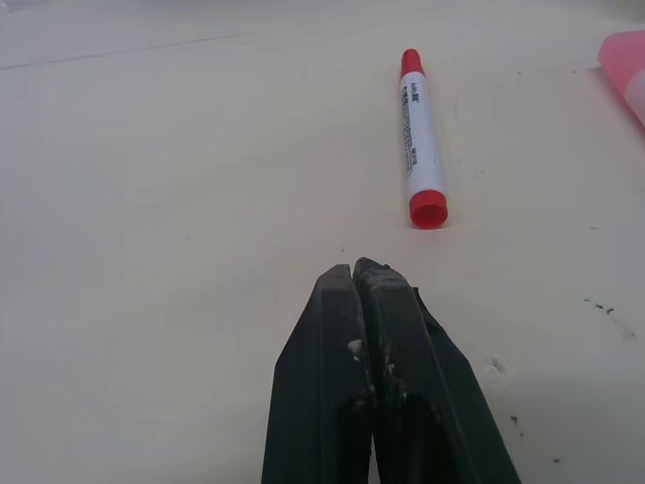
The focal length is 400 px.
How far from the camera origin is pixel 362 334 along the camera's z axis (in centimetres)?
6.7

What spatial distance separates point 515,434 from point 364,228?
0.08m

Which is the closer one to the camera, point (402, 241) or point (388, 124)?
point (402, 241)

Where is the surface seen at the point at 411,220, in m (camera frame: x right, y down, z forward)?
(0.031, -0.008, 0.137)

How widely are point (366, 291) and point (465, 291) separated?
55 mm

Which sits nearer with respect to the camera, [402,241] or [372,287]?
[372,287]

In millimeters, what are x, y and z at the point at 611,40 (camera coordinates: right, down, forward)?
(130, -91, 176)

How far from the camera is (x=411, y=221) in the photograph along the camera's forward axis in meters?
0.14

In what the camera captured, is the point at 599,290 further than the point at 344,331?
Yes

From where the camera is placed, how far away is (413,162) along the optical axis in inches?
5.73

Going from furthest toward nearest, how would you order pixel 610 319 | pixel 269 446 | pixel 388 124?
1. pixel 388 124
2. pixel 610 319
3. pixel 269 446

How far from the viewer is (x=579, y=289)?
4.56 inches

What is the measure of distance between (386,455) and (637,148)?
0.16m

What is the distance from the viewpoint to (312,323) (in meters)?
0.07

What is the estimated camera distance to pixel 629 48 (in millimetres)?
169

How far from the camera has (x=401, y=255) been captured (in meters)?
0.13

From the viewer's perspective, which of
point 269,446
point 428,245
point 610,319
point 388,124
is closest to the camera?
point 269,446

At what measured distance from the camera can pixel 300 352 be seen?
0.07 m

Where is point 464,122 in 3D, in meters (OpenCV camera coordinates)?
(0.064, -0.054, 0.176)

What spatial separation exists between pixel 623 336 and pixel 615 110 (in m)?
0.11

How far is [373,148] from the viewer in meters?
0.17

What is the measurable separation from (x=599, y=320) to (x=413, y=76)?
131 millimetres

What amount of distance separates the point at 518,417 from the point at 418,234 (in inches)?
2.49
